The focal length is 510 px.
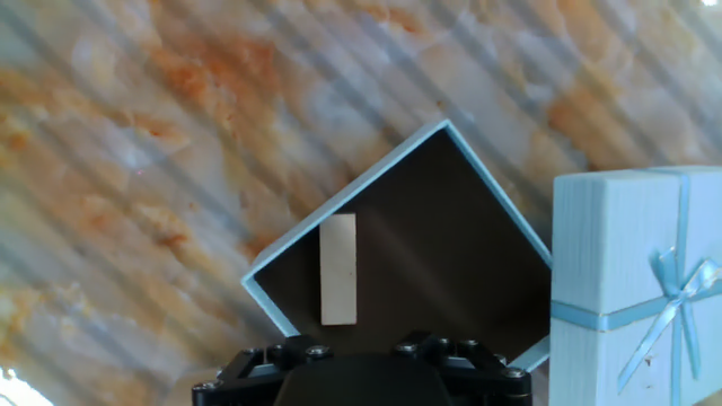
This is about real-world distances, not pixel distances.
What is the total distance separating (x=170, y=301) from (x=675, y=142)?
0.366 meters

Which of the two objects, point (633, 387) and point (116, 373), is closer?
point (633, 387)

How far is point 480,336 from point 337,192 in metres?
0.144

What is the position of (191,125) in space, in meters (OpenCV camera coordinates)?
(-0.115, -0.056, 0.337)

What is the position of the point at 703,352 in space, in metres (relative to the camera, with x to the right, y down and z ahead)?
(0.215, 0.090, 0.324)

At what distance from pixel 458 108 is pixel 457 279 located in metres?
0.117

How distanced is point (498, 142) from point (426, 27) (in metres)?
0.090

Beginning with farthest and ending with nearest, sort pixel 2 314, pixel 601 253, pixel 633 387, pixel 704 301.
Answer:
pixel 2 314
pixel 704 301
pixel 633 387
pixel 601 253

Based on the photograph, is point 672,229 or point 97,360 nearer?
point 672,229

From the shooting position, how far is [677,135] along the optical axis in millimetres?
355

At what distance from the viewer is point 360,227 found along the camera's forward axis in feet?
1.145

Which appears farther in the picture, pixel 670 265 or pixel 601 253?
pixel 670 265

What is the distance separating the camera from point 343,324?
1.167 feet

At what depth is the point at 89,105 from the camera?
33.2 cm

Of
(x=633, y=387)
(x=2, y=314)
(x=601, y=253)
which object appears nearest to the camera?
(x=601, y=253)

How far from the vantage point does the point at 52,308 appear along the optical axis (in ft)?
1.140

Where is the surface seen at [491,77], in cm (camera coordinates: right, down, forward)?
(8.4, -8.9, 34.3)

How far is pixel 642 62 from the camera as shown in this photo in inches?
13.66

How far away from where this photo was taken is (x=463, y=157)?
34.7cm

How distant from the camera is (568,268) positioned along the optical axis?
275 millimetres

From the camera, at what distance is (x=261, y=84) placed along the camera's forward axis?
33.6 cm

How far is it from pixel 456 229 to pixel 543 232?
6.2 cm

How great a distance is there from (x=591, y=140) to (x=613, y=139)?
1.5 cm
